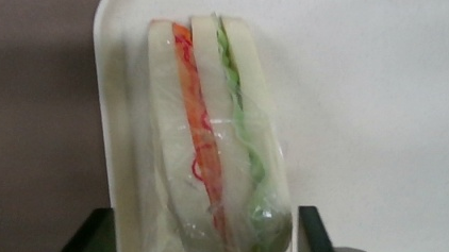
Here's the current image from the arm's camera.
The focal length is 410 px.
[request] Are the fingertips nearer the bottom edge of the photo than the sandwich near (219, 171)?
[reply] Yes.
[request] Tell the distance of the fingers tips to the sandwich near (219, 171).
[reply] My estimate: 0.019 meters.
